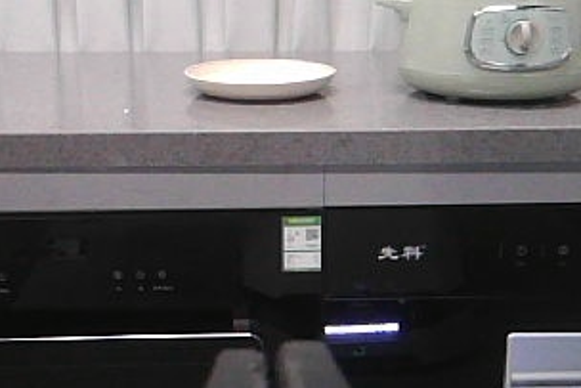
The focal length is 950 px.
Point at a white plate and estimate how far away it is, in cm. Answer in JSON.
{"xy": [314, 77], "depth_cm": 123.9}
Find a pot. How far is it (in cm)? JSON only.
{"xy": [522, 44], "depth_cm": 105.9}
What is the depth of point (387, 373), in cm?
108.2
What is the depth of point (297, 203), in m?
1.025
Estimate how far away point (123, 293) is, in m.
1.046
